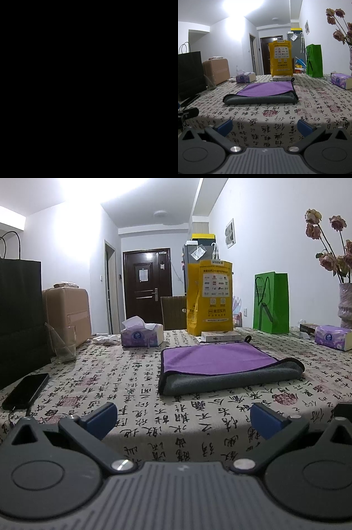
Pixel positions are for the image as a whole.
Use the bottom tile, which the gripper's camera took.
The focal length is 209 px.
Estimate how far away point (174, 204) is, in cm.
313.8
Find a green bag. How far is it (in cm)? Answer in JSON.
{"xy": [272, 304], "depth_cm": 80.5}
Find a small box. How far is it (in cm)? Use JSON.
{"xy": [220, 336], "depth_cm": 71.6}
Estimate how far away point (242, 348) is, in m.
0.58
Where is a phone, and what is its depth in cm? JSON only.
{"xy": [26, 390], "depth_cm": 33.4}
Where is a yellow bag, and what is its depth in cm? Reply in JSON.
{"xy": [210, 301], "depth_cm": 79.0}
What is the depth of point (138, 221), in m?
3.86
